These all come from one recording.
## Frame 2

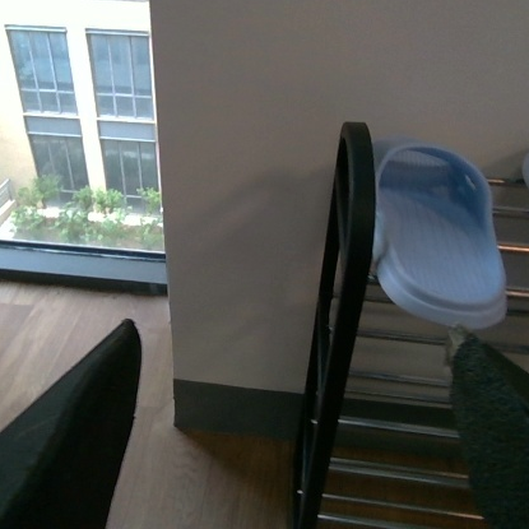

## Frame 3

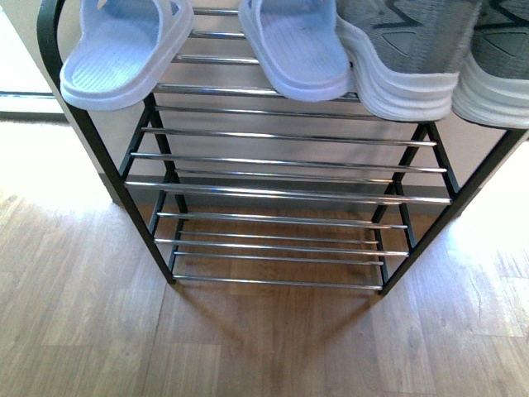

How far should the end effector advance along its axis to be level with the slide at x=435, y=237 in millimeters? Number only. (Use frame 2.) 232
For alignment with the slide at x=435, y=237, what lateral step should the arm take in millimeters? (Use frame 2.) 129 to the right
